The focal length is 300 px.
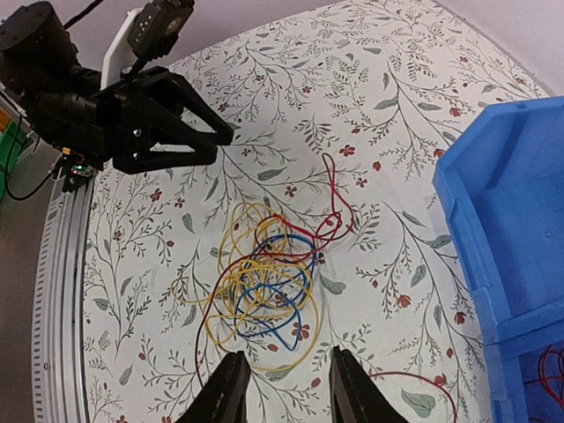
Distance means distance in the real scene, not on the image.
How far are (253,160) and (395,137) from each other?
6.66 inches

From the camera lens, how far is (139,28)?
16.7 centimetres

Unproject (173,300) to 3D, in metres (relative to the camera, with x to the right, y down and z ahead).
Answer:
(-0.116, 0.096, 0.294)

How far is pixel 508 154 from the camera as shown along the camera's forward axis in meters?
0.207

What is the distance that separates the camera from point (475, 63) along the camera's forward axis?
347mm

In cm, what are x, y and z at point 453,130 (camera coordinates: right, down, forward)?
(19.8, -9.2, 30.4)

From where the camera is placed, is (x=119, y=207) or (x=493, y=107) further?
(x=119, y=207)

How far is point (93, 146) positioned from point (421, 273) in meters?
0.293

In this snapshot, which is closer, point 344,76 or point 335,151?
point 335,151

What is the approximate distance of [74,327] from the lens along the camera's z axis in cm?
31.0

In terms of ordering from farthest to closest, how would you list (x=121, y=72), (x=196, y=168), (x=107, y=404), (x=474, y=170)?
(x=196, y=168)
(x=107, y=404)
(x=474, y=170)
(x=121, y=72)

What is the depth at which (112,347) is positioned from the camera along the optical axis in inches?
11.17

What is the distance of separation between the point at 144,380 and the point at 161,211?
20.3 centimetres

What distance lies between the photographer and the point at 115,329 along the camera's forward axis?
0.294 metres

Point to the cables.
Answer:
[264, 282]

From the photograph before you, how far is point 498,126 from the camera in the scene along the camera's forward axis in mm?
179

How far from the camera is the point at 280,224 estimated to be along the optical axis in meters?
0.305

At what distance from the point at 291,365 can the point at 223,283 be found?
10.4 centimetres
